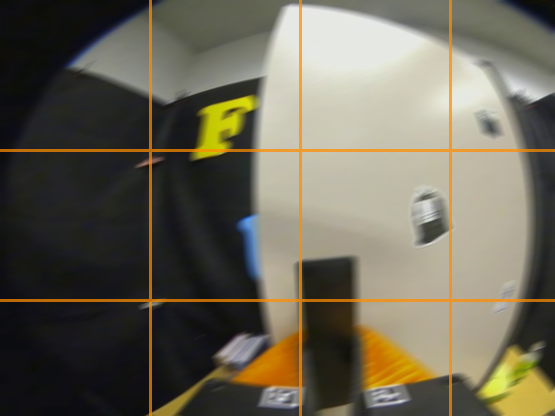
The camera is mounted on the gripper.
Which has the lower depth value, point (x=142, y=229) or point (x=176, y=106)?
point (x=142, y=229)

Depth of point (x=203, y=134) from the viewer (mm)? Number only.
902

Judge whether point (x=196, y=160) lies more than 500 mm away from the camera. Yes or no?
yes

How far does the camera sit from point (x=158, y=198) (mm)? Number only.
877

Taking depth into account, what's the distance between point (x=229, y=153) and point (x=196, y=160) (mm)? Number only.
153

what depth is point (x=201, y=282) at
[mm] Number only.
803

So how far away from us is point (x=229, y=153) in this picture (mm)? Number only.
852

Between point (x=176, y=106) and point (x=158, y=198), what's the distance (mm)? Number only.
544

